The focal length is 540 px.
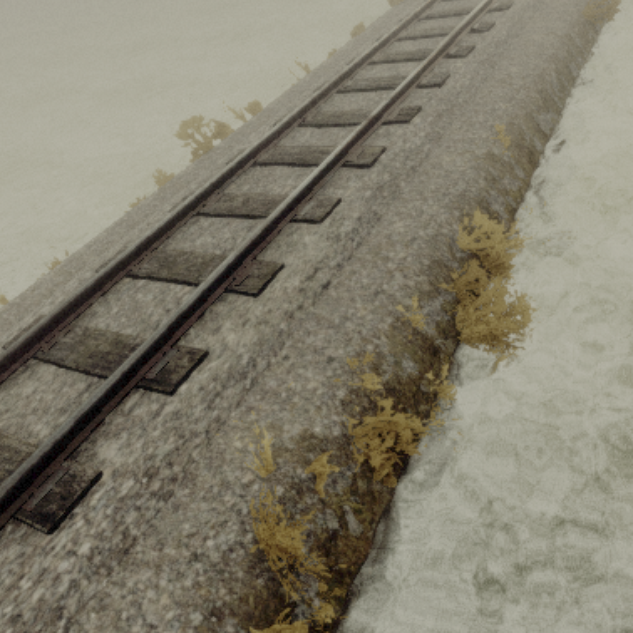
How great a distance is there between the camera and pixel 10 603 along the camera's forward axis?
361 centimetres

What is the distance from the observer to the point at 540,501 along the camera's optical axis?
13.7 feet

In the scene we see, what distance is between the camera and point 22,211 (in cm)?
1249

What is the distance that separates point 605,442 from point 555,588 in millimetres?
1446

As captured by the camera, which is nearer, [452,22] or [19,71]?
[452,22]

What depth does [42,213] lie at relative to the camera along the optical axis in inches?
478

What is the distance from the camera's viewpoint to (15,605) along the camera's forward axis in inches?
142

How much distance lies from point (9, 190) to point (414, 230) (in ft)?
38.1

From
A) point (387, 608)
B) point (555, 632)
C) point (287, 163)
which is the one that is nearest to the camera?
point (555, 632)

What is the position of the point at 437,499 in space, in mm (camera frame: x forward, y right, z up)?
(4403, 1048, -1579)

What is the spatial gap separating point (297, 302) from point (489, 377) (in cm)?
212

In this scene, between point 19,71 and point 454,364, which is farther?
point 19,71

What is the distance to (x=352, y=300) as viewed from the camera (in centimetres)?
547

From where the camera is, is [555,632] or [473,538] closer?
[555,632]

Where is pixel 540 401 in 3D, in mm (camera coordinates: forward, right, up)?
(4994, 2180, -832)

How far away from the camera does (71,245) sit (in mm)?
10495

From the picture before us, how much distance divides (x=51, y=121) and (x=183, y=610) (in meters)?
18.6

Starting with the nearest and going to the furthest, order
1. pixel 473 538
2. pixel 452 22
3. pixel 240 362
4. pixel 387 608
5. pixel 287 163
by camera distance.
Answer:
1. pixel 387 608
2. pixel 473 538
3. pixel 240 362
4. pixel 287 163
5. pixel 452 22

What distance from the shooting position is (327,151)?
26.3ft

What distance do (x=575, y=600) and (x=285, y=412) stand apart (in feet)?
8.49

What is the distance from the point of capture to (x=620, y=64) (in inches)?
438

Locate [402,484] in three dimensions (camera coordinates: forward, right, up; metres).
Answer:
(4.36, 0.74, -1.43)
